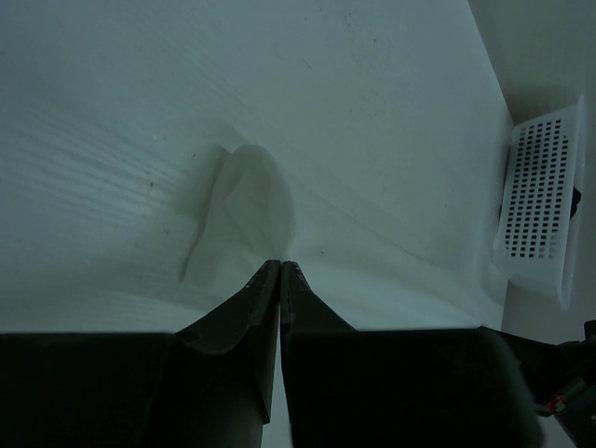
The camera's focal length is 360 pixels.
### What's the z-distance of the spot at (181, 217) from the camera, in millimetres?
189

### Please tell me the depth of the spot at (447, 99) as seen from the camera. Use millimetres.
441

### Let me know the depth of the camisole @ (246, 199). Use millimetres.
221

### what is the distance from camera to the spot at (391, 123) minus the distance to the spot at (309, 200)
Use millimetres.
80

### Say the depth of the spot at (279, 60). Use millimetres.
231

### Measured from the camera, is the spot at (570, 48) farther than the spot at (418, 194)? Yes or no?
yes

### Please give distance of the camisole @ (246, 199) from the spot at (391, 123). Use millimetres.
190

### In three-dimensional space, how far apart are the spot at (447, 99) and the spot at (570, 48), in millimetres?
269

